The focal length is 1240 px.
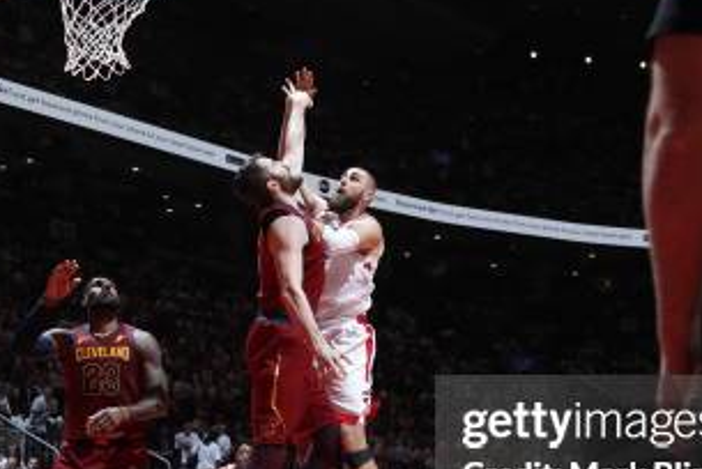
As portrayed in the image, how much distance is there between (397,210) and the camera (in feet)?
85.0

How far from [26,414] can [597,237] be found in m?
14.4

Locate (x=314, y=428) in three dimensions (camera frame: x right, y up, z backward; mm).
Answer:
(-182, -962, -6083)

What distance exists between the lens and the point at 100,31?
12.8 m

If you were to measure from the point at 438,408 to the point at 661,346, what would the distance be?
2462cm

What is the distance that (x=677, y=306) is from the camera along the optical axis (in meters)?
1.60

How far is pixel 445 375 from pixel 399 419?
2.80m

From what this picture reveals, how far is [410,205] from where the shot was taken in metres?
26.2

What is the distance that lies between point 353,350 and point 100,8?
7413mm

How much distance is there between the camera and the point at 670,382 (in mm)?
1636

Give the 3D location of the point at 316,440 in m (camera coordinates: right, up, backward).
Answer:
(-0.17, -1.02, -6.08)

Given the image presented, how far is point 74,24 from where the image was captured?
41.5ft

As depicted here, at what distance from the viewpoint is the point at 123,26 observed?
1286 centimetres

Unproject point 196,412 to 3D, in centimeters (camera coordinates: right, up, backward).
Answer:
(-269, -312, -2145)

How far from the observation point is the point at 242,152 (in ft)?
78.5

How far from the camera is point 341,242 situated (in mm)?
6178

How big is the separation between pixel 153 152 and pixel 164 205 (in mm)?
3826

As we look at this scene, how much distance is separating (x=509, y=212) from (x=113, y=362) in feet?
74.9
